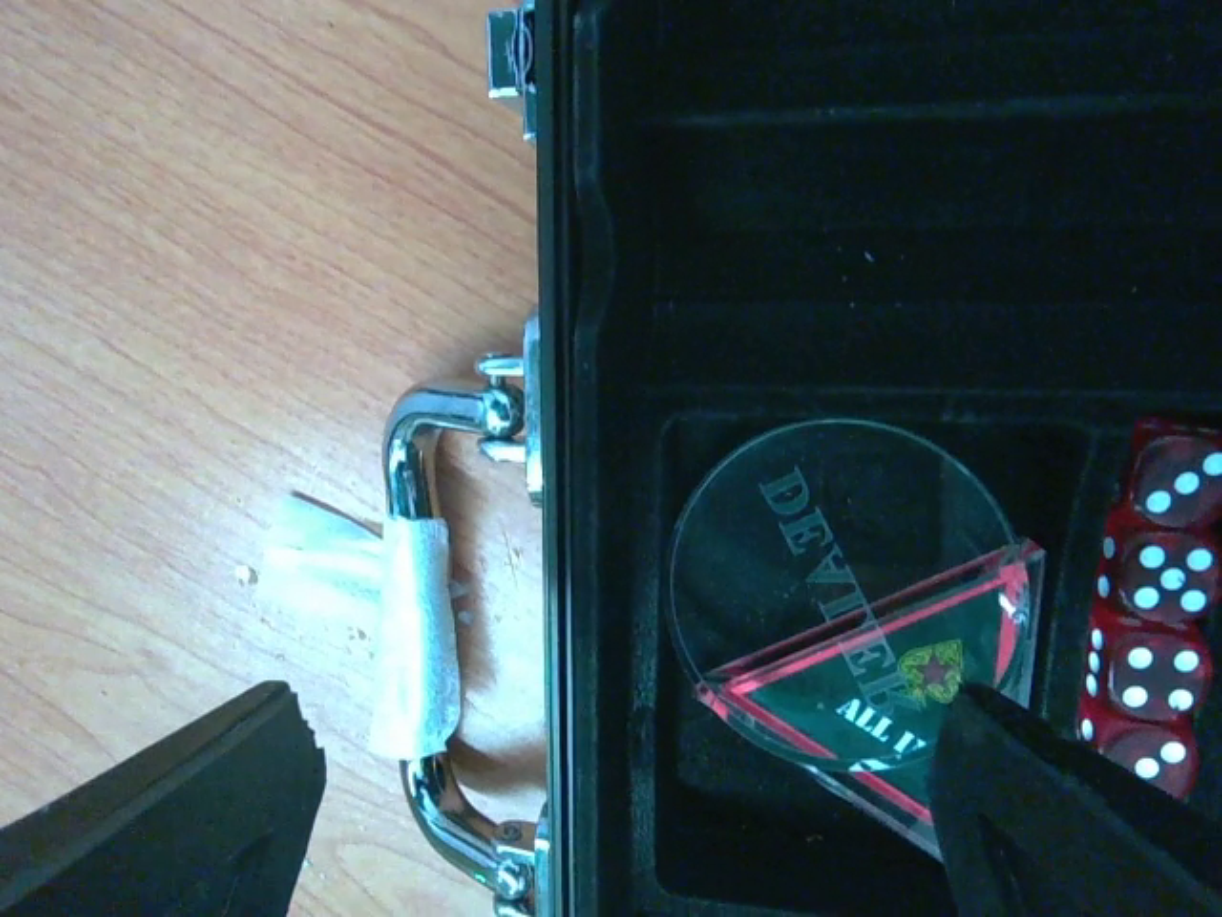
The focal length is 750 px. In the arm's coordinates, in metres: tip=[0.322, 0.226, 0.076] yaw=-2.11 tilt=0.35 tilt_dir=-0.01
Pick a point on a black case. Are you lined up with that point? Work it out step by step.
Black case: pixel (927, 218)
Going straight down, the gripper lands at: (661, 614)
Gap right in the picture ≈ 0.044 m
Gap up in the picture ≈ 0.069 m
Picture right, in the arm's axes = (cos(yaw), sin(yaw)) = (cos(-2.11), sin(-2.11)) = (-0.513, -0.858)
Picture up, in the arm's axes = (-sin(yaw), cos(yaw)) = (0.858, -0.513)
Move = gap right × picture right + gap up × picture up = 0.044 × (-0.513, -0.858) + 0.069 × (0.858, -0.513) = (0.037, -0.073) m
New position = tip + move = (0.322, 0.226) + (0.037, -0.073) = (0.359, 0.153) m
Length of the move = √(0.037² + (-0.073)²) = 0.082 m
Lined up (within 0.02 m)? 0.082 ≥ 0.02, so no
